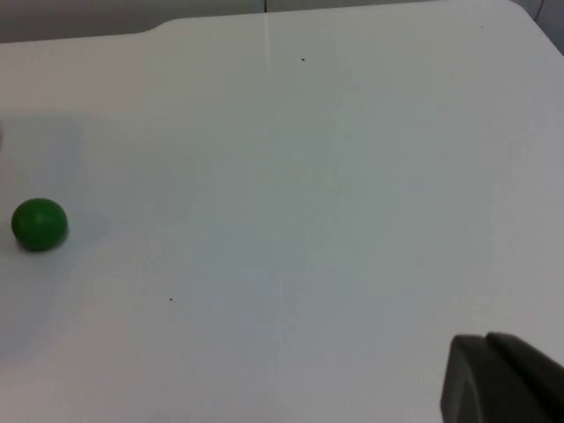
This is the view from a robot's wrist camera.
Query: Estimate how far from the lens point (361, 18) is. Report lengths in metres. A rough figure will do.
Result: 0.74 m
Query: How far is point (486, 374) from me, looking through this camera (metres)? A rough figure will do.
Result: 0.10 m
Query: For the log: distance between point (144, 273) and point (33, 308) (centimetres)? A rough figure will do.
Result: 9 cm
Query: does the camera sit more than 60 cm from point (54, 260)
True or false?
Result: false
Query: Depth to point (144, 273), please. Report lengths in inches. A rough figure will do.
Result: 18 in
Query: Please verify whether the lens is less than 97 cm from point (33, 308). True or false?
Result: true
